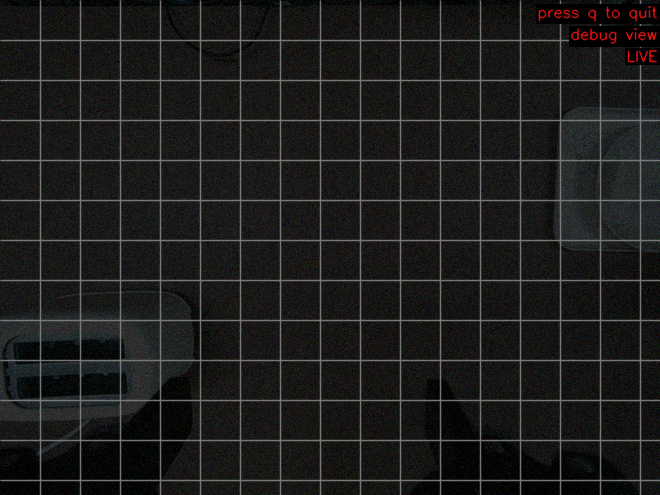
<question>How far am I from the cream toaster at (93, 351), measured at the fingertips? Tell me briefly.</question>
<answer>Approximately 0.438 metres.</answer>
